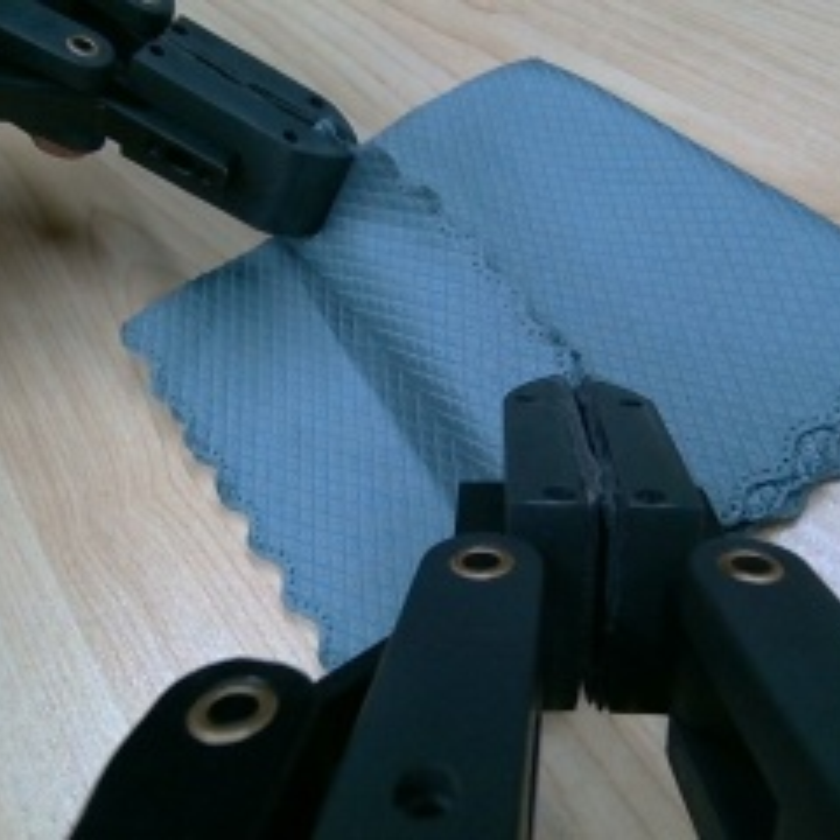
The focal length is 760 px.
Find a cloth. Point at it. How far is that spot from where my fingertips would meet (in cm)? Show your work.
Where the fingertips would meet: pixel (569, 464), depth ≈ 11.2 cm
Cloth: pixel (544, 243), depth ≈ 15.8 cm
Ahead = object depth - fingertip depth = 15.8 - 11.2 = 4.6 cm
Right of the fingertips ≈ -0.2 cm
Down from the fingertips ≈ -4.3 cm
Total distance = √(ahead² + right² + down²) = √(4.6² + (-0.2)² + (-4.3)²) = 6.3 cm
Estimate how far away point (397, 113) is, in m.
0.208
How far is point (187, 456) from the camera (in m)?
0.154
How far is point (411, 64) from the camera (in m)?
0.220
